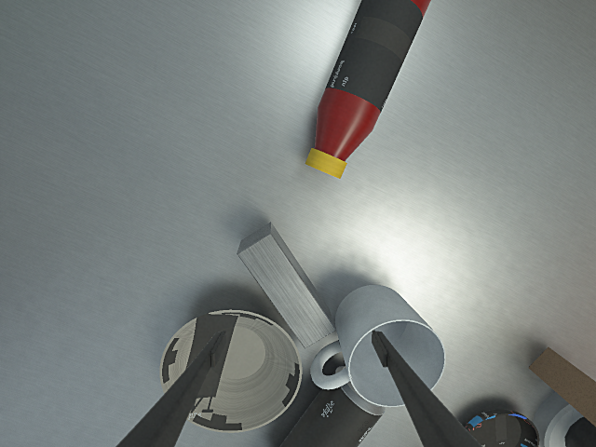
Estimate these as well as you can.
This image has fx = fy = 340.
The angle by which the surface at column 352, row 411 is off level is 23°.
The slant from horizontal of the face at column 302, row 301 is 0°.
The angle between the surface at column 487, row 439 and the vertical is 90°.
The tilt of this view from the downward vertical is 14°.
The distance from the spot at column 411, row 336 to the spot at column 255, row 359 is 0.146 metres.
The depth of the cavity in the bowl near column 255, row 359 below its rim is 0.029 metres.
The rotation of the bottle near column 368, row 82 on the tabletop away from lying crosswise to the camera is 67°.
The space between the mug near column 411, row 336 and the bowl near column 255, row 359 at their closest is 0.007 metres.
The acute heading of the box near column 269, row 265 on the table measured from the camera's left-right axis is 58°.
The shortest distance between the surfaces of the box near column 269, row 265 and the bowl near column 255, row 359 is 0.005 metres.
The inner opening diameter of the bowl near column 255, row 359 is 0.115 metres.
